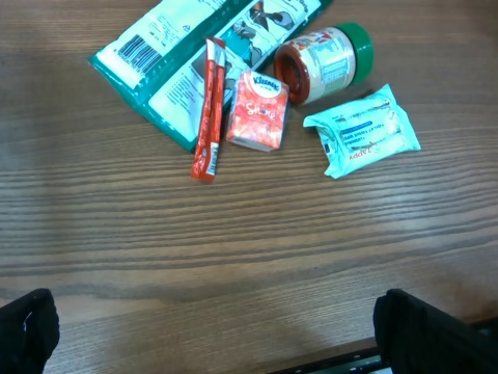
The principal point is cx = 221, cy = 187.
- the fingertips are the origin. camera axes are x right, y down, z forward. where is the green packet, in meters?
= (-0.072, -0.162, 0.250)
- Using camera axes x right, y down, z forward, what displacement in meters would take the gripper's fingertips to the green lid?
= (0.138, -0.192, 0.244)
